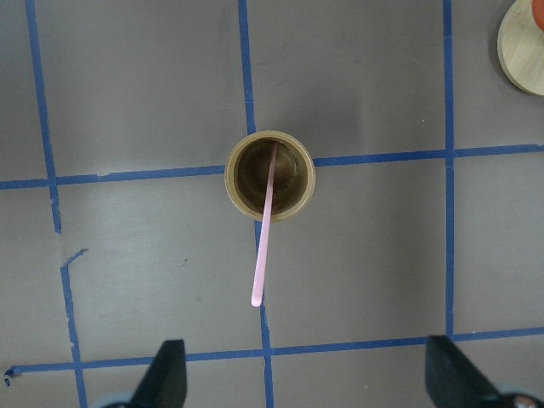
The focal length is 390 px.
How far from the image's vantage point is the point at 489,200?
1.609ft

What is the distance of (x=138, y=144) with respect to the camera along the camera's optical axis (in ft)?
1.548

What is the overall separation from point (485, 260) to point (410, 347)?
14.8cm

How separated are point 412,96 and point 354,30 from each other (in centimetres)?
10.4

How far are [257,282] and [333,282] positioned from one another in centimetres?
23.6

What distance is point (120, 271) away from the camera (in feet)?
1.614

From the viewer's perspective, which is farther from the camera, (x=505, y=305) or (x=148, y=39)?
(x=505, y=305)

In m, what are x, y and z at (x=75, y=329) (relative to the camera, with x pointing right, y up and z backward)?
(-0.258, -0.164, -0.500)

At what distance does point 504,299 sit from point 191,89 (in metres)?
0.476

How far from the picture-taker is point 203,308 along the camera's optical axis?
0.501 meters

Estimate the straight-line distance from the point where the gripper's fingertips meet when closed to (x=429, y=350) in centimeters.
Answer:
4.8

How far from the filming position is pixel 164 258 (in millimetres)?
491

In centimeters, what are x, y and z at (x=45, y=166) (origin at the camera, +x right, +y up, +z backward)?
(-27.9, 4.2, -47.2)

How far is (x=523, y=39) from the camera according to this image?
1.494 feet

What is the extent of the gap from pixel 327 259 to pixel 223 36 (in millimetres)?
296

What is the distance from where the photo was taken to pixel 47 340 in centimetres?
50.1

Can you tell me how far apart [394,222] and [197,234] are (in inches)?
9.70

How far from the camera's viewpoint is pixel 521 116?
1.566ft

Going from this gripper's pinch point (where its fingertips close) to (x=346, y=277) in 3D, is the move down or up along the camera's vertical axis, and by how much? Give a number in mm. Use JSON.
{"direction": "down", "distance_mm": 37}

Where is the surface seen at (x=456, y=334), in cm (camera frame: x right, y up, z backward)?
(23.5, -17.4, -51.3)

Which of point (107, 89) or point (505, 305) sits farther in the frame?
point (505, 305)

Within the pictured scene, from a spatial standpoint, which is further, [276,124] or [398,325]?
[398,325]

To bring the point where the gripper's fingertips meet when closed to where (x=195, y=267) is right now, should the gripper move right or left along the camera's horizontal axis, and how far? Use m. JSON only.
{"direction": "left", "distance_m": 0.113}

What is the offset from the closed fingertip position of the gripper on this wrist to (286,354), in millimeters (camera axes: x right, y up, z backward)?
(1, -139, -352)

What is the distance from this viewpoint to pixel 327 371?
0.516 m
